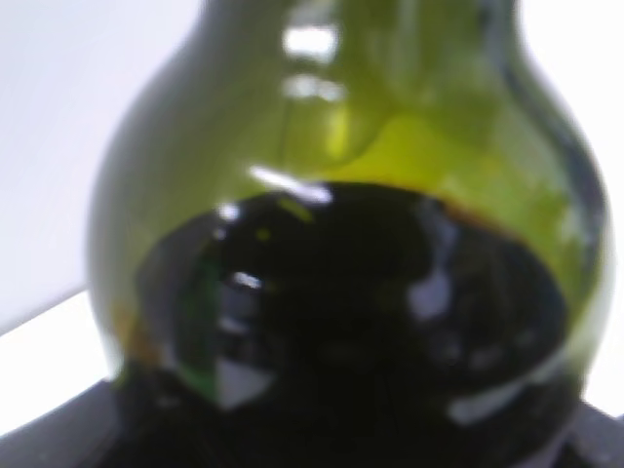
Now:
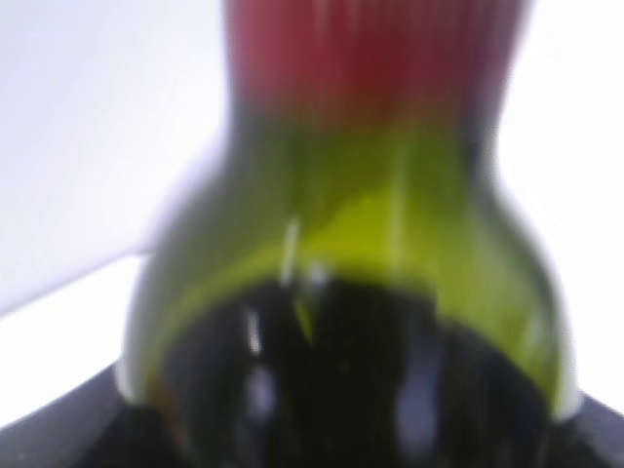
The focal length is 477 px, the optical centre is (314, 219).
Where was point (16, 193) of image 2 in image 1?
[31, 228]
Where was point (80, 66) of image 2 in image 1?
[85, 103]
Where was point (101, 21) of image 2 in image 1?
[103, 59]
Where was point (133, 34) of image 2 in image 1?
[133, 68]
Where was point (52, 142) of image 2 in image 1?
[62, 177]
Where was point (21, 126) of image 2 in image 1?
[33, 165]
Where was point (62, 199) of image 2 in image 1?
[76, 229]
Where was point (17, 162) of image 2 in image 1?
[31, 199]
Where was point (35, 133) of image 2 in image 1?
[46, 170]
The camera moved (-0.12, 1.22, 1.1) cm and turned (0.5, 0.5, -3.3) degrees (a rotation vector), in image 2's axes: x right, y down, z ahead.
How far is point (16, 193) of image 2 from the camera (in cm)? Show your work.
In image 1: (31, 228)
Lens distortion: small
Without the rotation = (31, 228) rotated by (-0.5, -0.5, 3.3) degrees = (25, 216)
Parallax in y = 216 - 193 = 23 px
Pixels from centre = 216 - 219 = -3 px
Depth = (focal length × move down - pixels from centre × move ahead) / parallax = (477 × 1.22 - (-3) × 1.1) / 23 = (581.94 - (-3.3)) / 23 = 585.24 / 23 = 25.4 cm
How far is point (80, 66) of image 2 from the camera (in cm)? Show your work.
In image 1: (85, 103)
Lens distortion: small
Without the rotation = (85, 103) rotated by (-0.5, -0.5, 3.3) degrees = (87, 94)
Parallax in y = 94 - 66 = 28 px
Pixels from centre = 94 - 219 = -125 px
Depth = (focal length × move down - pixels from centre × move ahead) / parallax = (477 × 1.22 - (-125) × 1.1) / 28 = (581.94 - (-137.5)) / 28 = 719.44 / 28 = 25.7 cm
